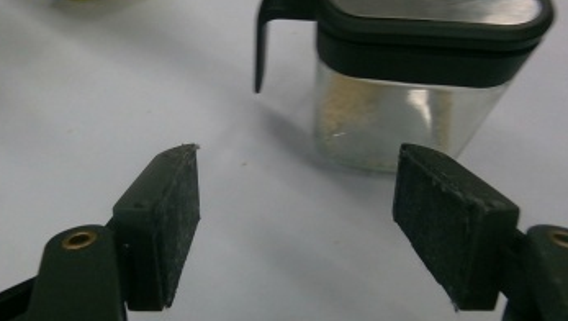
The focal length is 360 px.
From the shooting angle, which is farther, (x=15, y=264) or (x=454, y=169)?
(x=15, y=264)

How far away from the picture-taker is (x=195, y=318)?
15.1 cm

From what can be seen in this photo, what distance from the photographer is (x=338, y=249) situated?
16.3cm

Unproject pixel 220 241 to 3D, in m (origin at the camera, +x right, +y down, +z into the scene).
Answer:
(-0.030, 0.038, 0.168)

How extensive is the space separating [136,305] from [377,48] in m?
0.099

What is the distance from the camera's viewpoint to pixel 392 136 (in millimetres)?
158

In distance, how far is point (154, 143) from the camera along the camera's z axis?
19.9 cm

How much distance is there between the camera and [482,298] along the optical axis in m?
0.074

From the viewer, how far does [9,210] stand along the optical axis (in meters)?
0.182

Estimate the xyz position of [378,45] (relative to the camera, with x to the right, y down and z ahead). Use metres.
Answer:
(0.030, -0.037, 0.115)

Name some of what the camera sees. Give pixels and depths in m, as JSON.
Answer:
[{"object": "jar", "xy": [405, 110], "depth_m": 0.143}]

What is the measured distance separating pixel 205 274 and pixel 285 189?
2.19 inches

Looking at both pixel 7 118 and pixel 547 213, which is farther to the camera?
pixel 7 118

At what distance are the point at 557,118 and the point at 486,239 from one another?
0.167 metres

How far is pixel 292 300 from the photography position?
0.502ft

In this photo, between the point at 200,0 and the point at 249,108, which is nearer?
the point at 249,108

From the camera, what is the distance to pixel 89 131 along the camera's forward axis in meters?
0.206

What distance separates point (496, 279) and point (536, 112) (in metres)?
0.164
